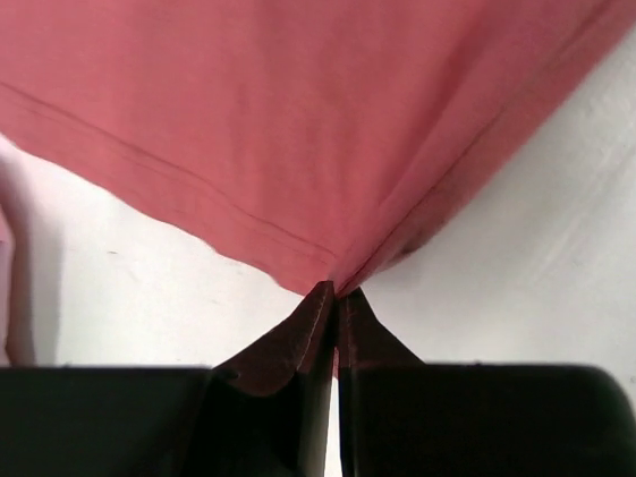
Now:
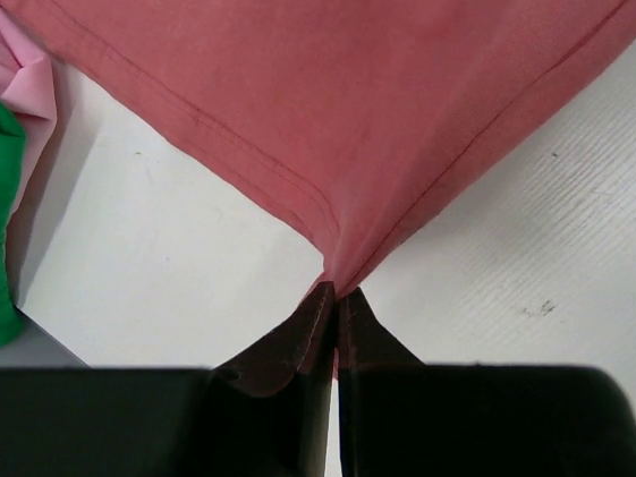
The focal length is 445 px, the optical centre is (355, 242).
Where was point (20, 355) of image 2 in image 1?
hidden
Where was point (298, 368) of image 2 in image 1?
on the gripper
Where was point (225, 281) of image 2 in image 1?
hidden
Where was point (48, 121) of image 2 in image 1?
[1, 243]
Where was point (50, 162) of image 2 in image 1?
[28, 276]
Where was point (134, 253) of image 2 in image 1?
[141, 358]
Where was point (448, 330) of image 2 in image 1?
hidden
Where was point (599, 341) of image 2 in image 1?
out of view
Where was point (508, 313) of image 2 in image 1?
hidden
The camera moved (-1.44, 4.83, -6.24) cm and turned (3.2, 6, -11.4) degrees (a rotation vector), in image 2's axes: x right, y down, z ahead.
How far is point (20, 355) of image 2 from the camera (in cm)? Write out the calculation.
Match in image 1: hidden, so can't triangulate
Depth by eye ~ 40.3 cm
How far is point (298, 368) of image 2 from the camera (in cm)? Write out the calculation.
Match in image 1: it moves with the camera, so can't triangulate
Depth by eye ~ 7.9 cm
